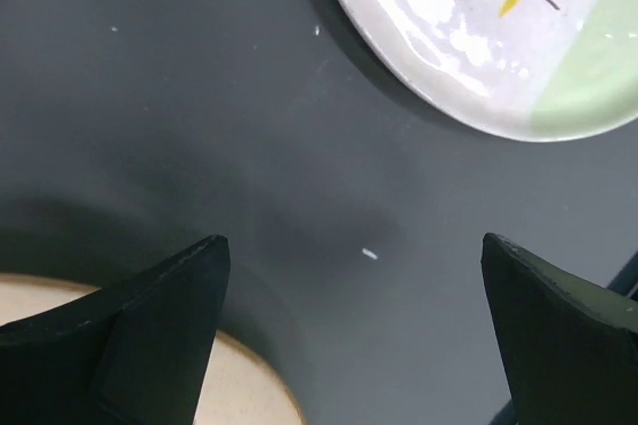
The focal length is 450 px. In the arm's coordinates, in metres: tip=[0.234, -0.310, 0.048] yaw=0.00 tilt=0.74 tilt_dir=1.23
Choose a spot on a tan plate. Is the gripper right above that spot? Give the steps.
Tan plate: at (249, 419)
Where the gripper would land: (333, 225)
Error right in the picture ≈ -0.037 m
Error up in the picture ≈ -0.070 m
Picture right, in the arm's axes = (cos(yaw), sin(yaw)) = (cos(0.00), sin(0.00)) = (1.000, 0.000)
Picture up, in the arm's axes = (-sin(yaw), cos(yaw)) = (0.000, 1.000)
Move = error right × picture right + error up × picture up = -0.037 × (1.000, 0.000) + (-0.070) × (0.000, 1.000) = (-0.037, -0.070) m
Target = tip + move = (0.234, -0.310) + (-0.037, -0.070) = (0.197, -0.380) m
Distance to move = √((-0.037)² + (-0.070)²) = 0.079 m
Lined up (within 0.02 m)? 0.079 ≥ 0.02, so no
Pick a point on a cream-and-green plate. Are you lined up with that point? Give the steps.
Cream-and-green plate: at (543, 27)
Where the gripper would land: (333, 225)
Error right in the picture ≈ 0.084 m
Error up in the picture ≈ 0.076 m
Picture right, in the arm's axes = (cos(yaw), sin(yaw)) = (cos(0.00), sin(0.00)) = (1.000, 0.000)
Picture up, in the arm's axes = (-sin(yaw), cos(yaw)) = (0.000, 1.000)
Move = error right × picture right + error up × picture up = 0.084 × (1.000, 0.000) + 0.076 × (0.000, 1.000) = (0.084, 0.076) m
Target = tip + move = (0.234, -0.310) + (0.084, 0.076) = (0.318, -0.234) m
Distance to move = √(0.084² + 0.076²) = 0.113 m
Lined up (within 0.02 m)? 0.113 ≥ 0.02, so no
